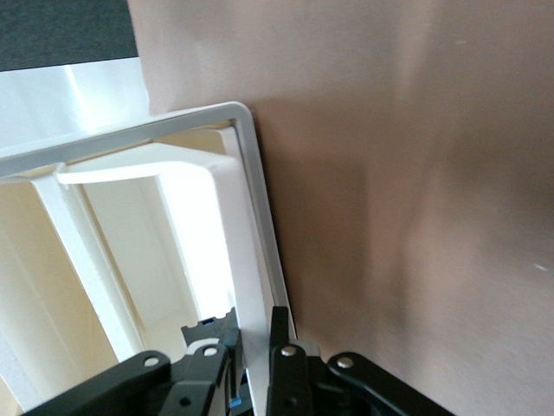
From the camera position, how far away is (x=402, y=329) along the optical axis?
0.199 meters

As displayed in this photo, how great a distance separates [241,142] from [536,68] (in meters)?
0.207

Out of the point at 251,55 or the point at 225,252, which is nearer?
the point at 225,252

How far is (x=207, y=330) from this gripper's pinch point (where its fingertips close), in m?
0.060

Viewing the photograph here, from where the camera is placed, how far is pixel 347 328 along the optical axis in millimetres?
258

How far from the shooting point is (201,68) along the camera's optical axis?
36.1 cm

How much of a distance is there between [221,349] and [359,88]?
0.138 metres

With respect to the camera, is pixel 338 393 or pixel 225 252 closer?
pixel 338 393

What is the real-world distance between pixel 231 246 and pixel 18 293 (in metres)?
0.265

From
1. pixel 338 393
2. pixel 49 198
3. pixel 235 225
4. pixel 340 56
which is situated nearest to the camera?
pixel 338 393

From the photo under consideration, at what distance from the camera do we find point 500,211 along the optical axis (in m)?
0.126

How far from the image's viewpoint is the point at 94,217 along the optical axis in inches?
10.07

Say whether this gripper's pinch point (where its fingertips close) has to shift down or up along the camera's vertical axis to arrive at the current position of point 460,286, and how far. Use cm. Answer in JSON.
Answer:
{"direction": "up", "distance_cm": 2.8}

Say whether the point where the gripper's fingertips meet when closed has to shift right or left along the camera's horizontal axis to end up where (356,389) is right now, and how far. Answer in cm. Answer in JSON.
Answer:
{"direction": "right", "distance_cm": 3.3}

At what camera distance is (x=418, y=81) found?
14.0 centimetres

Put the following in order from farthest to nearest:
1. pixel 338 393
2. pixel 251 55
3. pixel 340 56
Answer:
pixel 251 55 > pixel 340 56 > pixel 338 393

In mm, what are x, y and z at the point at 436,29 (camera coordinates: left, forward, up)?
(-60, 126, 69)

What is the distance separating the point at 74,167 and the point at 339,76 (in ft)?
0.567

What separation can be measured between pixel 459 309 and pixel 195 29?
34.4cm

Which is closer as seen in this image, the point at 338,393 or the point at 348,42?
the point at 338,393

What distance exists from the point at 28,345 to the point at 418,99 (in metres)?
0.336

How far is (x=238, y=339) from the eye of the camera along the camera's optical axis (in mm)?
134

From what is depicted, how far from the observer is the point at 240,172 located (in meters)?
0.126

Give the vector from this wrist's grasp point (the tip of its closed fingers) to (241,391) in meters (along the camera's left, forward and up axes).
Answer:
(0.009, 0.003, -0.028)

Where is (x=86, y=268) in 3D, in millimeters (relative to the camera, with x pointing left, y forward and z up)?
(142, 244, -41)

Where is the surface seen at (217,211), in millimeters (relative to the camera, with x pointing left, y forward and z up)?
(23, 126, 0)

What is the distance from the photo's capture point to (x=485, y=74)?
116 millimetres
